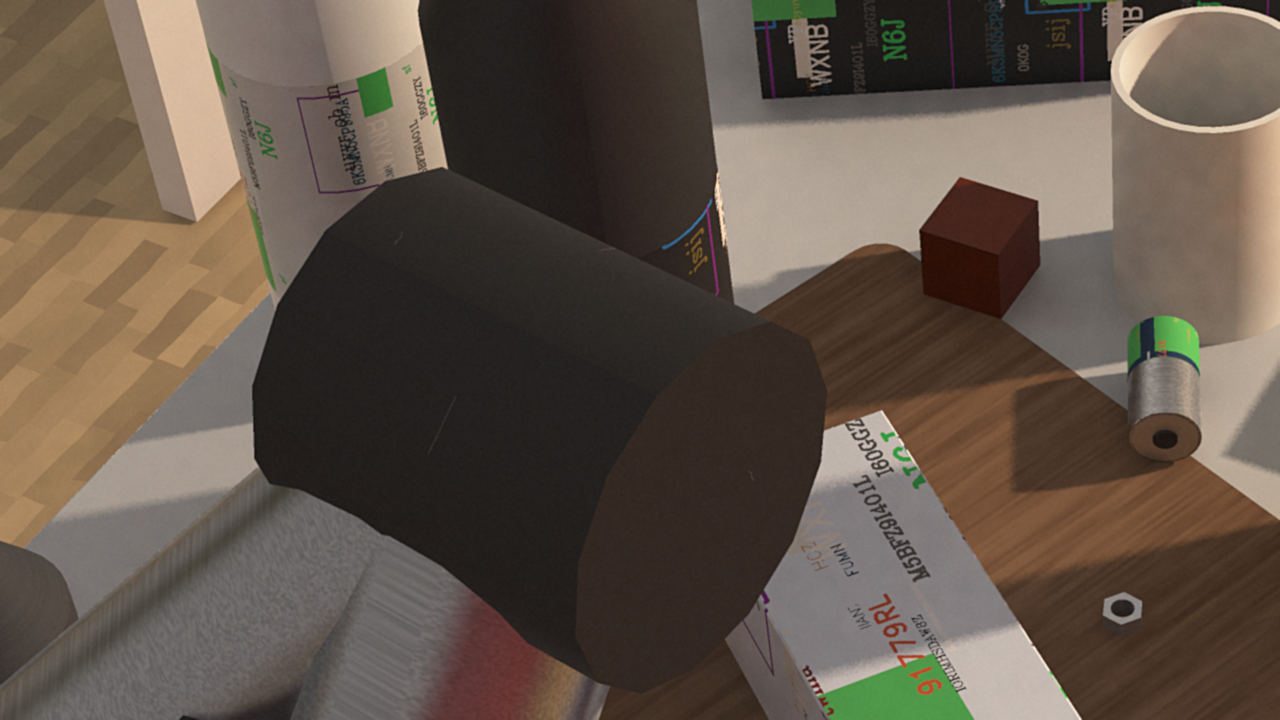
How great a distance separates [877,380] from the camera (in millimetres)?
1221

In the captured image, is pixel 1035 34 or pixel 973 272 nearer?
pixel 973 272

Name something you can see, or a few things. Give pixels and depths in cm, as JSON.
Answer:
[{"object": "block", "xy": [980, 247], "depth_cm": 121.8}]

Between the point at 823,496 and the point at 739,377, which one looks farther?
the point at 823,496

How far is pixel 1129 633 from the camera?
3.669 ft

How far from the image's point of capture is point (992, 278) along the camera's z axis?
1224 mm

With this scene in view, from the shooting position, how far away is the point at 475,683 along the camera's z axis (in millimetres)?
803

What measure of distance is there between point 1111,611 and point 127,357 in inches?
48.52

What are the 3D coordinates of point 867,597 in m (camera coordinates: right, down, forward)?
(0.073, 0.077, 1.053)

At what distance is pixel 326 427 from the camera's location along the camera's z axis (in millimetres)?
805

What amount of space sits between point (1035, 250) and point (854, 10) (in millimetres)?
135

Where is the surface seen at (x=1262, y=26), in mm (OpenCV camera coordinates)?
(227, -121, 1189)

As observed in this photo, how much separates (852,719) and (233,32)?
1.072 feet

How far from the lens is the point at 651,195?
1.039 m

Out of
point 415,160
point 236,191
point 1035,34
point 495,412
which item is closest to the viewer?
point 495,412

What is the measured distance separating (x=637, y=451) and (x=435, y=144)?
431 millimetres

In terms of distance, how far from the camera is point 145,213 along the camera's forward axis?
234.7 cm

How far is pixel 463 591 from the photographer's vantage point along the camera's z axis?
80.0cm
